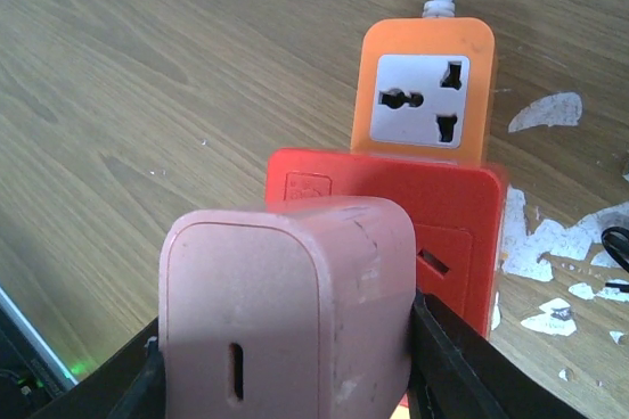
Which way across the photo must the pink adapter be dragged so that it reaches the free white socket? Answer right or left.
Answer: right
Quick one: is the pink adapter closer to the lens than the free white socket, or farther?
Answer: closer
Is the free white socket too wide to fit between gripper fingers opened all the way to 2 centimetres? (Y/N)
Answer: Y
Measured from the free white socket, is the pink adapter up or down in the camera frame?
Answer: down
